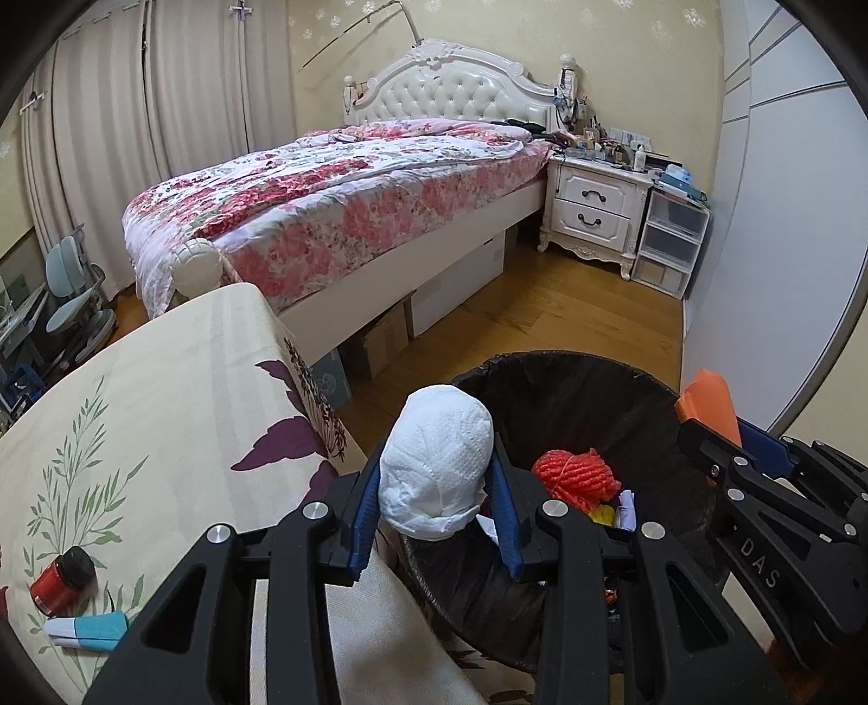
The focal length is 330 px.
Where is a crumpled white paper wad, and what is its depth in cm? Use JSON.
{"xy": [436, 470], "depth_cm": 9.1}
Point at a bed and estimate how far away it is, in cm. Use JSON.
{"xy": [336, 200], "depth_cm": 61.9}
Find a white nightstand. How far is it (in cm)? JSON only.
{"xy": [593, 209], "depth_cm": 138.7}
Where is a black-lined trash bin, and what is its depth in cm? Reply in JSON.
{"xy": [574, 373], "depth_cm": 29.4}
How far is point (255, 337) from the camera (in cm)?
22.4
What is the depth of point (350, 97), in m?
2.067
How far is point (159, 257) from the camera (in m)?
0.429
